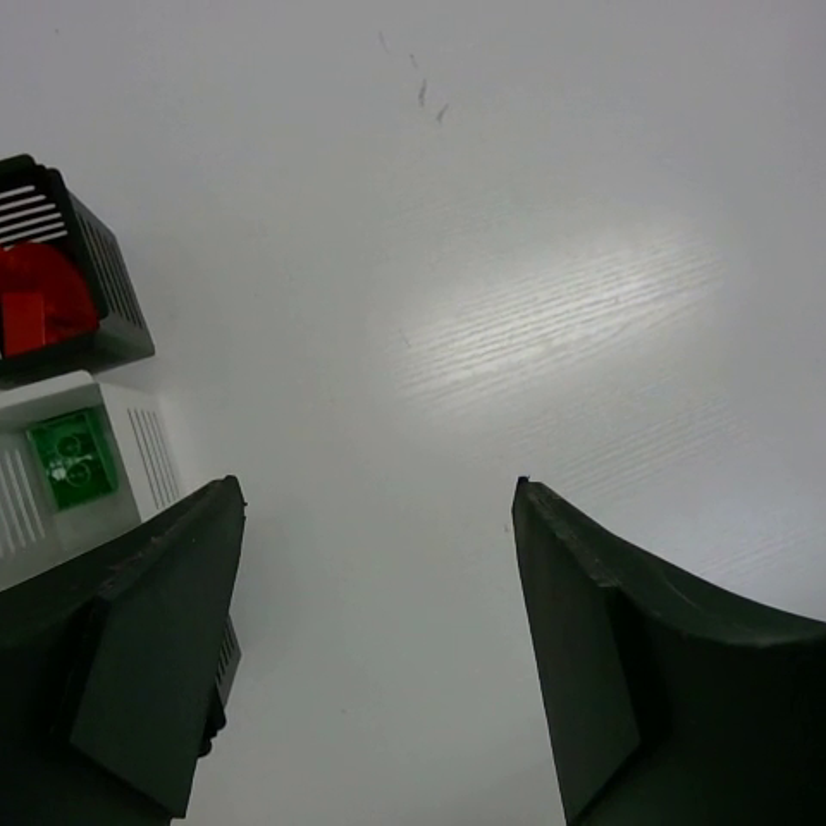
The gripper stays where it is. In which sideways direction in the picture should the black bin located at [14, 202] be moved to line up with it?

right

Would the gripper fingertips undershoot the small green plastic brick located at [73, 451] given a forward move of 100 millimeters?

yes

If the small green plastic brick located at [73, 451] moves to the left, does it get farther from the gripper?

yes

